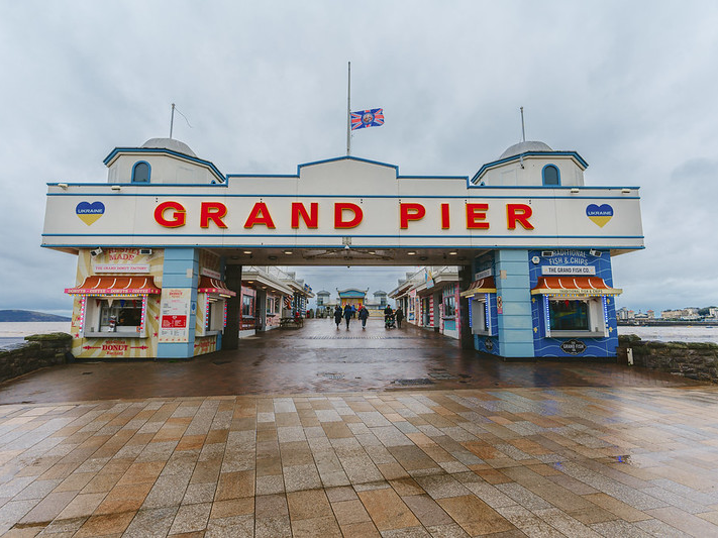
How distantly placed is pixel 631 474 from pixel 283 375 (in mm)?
7164

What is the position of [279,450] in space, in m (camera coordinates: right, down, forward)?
(-0.93, 2.13, 4.11)

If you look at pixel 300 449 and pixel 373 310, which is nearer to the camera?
pixel 300 449

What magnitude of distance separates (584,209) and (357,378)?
32.8ft

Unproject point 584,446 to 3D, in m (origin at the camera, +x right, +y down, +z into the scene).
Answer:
(2.76, 2.18, 4.27)

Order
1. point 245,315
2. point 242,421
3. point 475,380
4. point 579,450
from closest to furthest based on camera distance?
point 579,450
point 242,421
point 475,380
point 245,315

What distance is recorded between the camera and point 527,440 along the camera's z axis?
4472 millimetres

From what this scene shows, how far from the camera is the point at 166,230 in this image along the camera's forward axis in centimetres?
1191

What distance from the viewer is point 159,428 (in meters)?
4.92

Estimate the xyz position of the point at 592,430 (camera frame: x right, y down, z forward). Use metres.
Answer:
(3.26, 2.26, 4.87)

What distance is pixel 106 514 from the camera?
2802 millimetres

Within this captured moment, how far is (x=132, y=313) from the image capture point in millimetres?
12132

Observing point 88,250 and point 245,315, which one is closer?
point 88,250

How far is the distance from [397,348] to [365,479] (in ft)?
37.1

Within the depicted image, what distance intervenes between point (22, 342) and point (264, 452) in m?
10.7

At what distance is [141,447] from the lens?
423 cm

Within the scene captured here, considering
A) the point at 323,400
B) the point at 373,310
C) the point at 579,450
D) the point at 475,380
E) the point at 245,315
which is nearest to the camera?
the point at 579,450

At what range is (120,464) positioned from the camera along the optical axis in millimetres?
3745

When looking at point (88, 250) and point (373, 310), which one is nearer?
point (88, 250)

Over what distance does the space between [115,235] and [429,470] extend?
1251cm

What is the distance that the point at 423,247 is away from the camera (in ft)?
40.1

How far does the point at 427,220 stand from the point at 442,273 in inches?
301

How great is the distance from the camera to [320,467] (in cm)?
367
